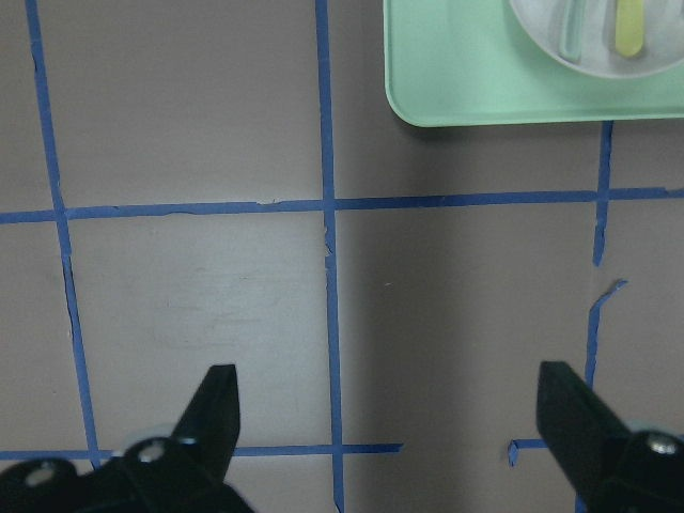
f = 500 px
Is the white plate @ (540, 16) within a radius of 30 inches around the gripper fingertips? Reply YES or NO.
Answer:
YES
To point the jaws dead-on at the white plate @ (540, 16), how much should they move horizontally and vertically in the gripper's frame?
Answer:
right by 5.4 inches and up by 7.0 inches
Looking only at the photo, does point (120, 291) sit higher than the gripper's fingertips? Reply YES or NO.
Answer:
YES
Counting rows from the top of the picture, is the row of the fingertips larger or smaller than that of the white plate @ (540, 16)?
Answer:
larger
